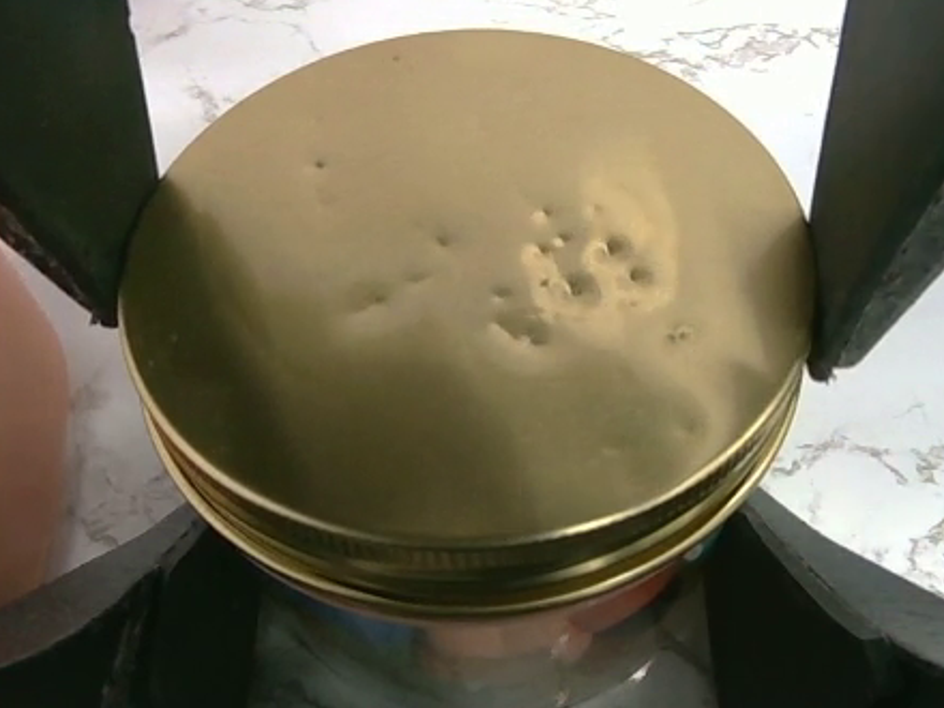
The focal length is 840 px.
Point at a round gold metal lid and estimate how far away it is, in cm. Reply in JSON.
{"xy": [470, 288], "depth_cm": 9.4}
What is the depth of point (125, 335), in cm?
9.2
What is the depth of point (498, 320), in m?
0.091
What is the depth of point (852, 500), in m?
0.154
